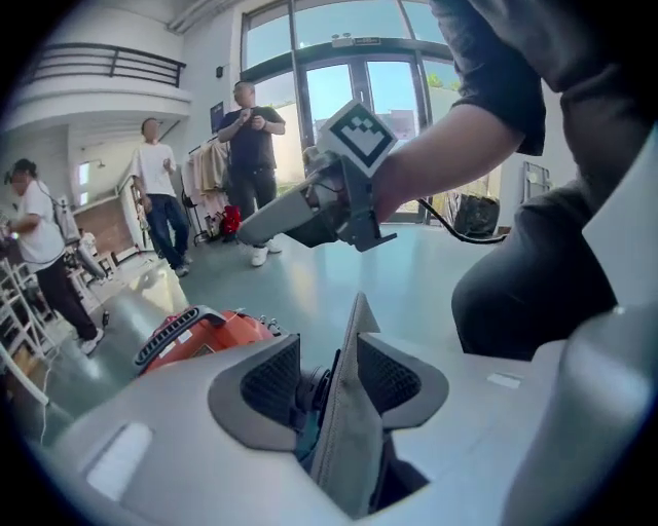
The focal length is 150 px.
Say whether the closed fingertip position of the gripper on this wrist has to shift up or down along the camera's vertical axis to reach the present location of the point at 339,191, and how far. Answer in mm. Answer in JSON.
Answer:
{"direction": "up", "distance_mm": 121}

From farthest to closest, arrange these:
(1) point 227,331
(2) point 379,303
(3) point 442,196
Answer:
(3) point 442,196
(2) point 379,303
(1) point 227,331

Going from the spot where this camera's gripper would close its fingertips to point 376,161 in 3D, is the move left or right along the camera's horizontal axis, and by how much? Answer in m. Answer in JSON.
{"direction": "right", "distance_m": 0.039}

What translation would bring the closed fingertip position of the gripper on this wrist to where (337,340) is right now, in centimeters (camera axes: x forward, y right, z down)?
(52.7, 3.7, 30.6)

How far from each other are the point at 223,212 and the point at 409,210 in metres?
2.570

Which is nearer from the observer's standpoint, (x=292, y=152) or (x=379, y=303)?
(x=379, y=303)

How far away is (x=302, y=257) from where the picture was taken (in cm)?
137.3

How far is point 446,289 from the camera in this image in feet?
2.720

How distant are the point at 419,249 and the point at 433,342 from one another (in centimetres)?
97.7

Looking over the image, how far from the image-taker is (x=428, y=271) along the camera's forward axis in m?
1.009

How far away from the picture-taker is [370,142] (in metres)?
0.125

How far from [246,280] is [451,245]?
1.926 meters

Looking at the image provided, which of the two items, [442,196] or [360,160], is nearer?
[360,160]

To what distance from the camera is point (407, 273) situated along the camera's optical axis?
1.021m

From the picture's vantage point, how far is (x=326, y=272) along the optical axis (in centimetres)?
112.6

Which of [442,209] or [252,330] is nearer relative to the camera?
[252,330]

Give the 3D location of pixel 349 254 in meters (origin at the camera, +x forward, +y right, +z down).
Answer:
(1.349, 0.188, -0.044)

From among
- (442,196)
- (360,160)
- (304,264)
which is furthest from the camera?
(442,196)

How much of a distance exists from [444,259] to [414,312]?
72.2 centimetres

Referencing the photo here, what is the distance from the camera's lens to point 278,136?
1796mm

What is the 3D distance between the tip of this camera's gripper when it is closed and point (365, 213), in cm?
12.1

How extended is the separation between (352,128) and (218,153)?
2.242m

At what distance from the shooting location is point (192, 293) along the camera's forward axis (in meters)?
0.962

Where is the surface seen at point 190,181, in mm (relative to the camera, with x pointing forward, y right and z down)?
(1553, -1841, -1052)

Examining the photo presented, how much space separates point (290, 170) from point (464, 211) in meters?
2.268

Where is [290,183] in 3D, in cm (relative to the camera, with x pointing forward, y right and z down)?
(211.1, -54.4, -111.4)

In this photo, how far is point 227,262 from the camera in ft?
4.650
